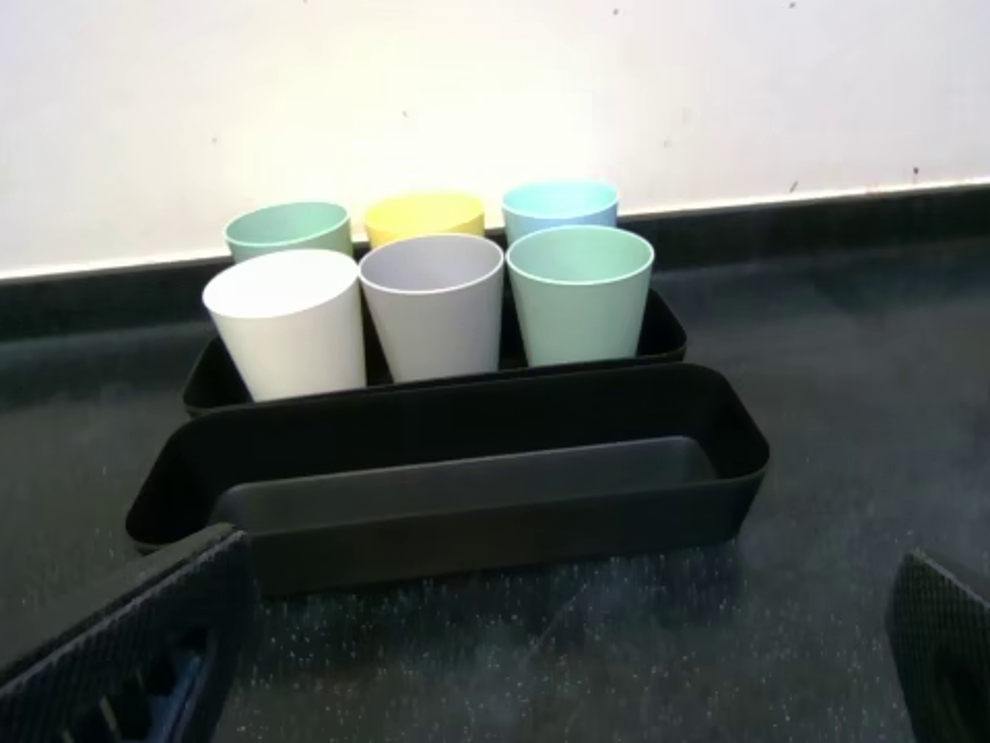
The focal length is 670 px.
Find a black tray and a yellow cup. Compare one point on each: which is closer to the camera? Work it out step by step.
Black tray: pixel (411, 483), depth ≈ 33.6 cm
Yellow cup: pixel (411, 215), depth ≈ 40.9 cm
Depths: 33.6 < 40.9
Closer to the camera: black tray
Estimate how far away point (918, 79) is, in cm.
48.3
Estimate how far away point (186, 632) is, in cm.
8.9
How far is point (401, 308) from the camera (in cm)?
32.6
